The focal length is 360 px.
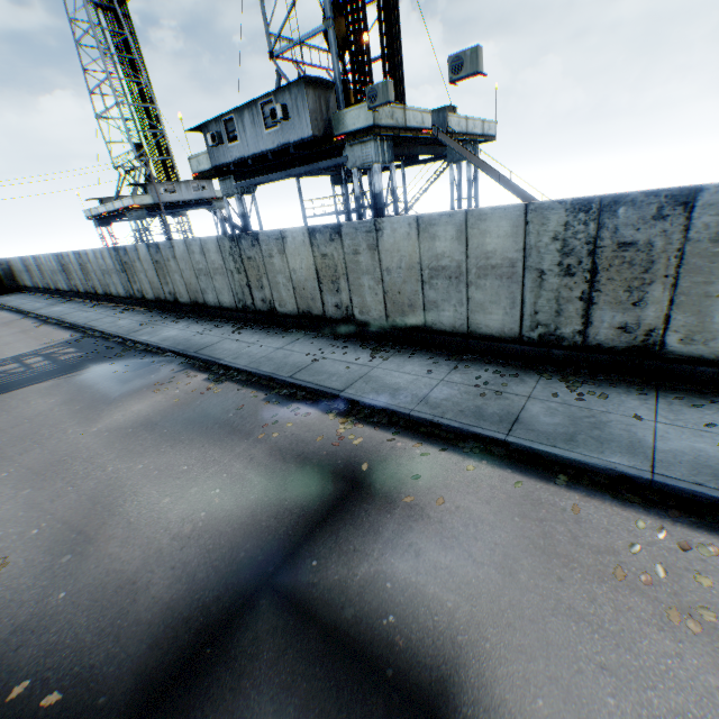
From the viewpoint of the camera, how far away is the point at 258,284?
43.4ft

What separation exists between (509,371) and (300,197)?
1633 centimetres

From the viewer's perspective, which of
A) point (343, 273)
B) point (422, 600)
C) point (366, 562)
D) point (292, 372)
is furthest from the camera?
point (343, 273)

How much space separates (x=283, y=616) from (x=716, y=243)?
8239mm

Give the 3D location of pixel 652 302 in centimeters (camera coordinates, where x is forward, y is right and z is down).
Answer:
(650, 529, -103)

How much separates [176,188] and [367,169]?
98.6ft

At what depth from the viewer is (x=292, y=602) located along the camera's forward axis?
4.21 meters

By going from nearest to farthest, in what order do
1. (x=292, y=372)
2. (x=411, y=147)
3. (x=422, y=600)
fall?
(x=422, y=600), (x=292, y=372), (x=411, y=147)

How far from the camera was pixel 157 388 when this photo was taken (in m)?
10.4

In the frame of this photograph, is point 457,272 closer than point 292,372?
Yes

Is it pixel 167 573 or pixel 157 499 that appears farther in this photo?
pixel 157 499

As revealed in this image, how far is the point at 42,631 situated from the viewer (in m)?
4.31

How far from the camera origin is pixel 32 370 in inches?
536

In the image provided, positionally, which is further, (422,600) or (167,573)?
(167,573)

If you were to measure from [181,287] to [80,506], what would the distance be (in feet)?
41.5

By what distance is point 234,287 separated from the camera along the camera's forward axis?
14.3 meters

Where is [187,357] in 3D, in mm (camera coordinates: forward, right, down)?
(12430, -5962, -58)

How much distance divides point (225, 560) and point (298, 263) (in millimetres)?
8855

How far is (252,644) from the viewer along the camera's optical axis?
12.7ft

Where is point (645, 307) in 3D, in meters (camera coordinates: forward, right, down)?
(6.59, 5.24, -0.96)

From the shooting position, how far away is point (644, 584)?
3.86m

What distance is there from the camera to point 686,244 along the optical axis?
591 centimetres

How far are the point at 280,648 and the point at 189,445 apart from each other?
477 centimetres
